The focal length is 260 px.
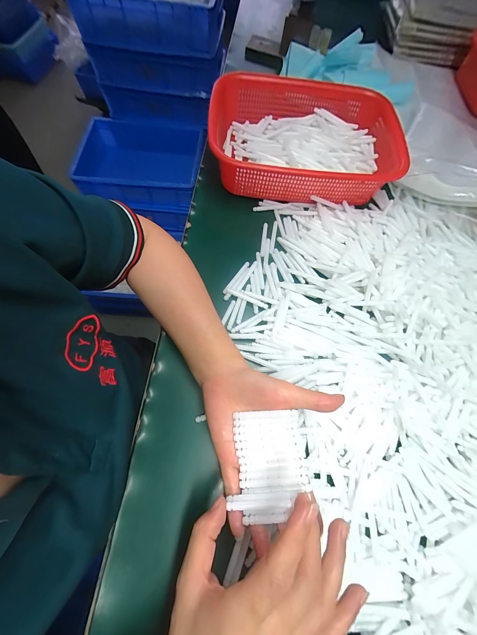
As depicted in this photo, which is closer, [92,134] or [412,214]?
[412,214]

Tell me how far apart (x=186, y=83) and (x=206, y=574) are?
3.793 ft

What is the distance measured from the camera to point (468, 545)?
0.246 meters

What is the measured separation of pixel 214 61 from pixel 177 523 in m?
1.106

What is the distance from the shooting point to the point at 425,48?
55.1 cm

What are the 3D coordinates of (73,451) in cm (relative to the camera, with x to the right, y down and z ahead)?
(-13.0, 10.5, 20.2)

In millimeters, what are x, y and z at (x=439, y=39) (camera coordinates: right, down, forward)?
(424, -587, 539)

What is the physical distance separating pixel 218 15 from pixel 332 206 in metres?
0.837

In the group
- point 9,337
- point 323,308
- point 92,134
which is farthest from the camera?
point 92,134

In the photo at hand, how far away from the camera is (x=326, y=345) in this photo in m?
0.317

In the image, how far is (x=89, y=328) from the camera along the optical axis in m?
0.224

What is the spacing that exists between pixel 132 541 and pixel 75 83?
1.908 metres

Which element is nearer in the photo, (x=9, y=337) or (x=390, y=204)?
(x=9, y=337)

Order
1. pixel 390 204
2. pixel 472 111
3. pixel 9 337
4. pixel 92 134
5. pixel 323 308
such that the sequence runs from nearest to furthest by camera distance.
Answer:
pixel 9 337 → pixel 323 308 → pixel 390 204 → pixel 472 111 → pixel 92 134

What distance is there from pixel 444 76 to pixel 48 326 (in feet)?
2.903

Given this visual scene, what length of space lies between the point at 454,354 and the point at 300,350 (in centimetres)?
19.1

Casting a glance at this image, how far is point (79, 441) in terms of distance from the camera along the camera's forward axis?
8.18 inches

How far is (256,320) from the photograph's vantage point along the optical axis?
327mm

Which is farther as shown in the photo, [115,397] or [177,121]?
[177,121]

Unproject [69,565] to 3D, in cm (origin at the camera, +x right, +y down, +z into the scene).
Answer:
(-12.7, 18.7, 19.3)

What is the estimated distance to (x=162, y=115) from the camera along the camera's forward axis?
0.933 metres

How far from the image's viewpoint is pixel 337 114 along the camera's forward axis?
0.444 m

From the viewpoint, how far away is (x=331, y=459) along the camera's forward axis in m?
0.277
